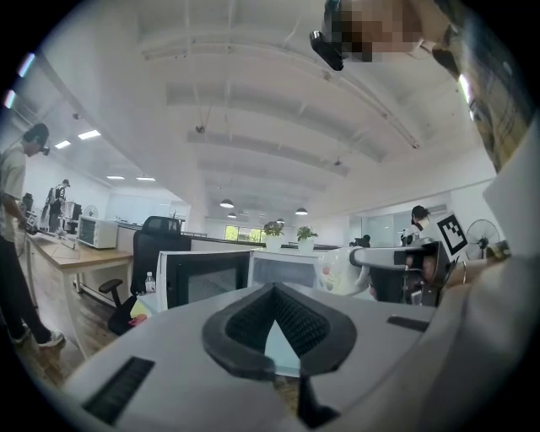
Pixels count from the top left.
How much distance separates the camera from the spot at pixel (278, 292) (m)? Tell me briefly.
Along the camera's viewing axis, the spot at pixel (278, 292) is 0.09 m out.

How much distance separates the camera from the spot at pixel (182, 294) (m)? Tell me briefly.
Along the camera's viewing axis, the spot at pixel (182, 294) is 0.26 m out.

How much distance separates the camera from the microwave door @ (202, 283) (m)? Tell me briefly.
Along the camera's viewing axis, the microwave door @ (202, 283) is 0.33 m out.

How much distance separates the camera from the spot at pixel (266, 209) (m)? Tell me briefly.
Along the camera's viewing axis, the spot at pixel (266, 209) is 6.65 m out.

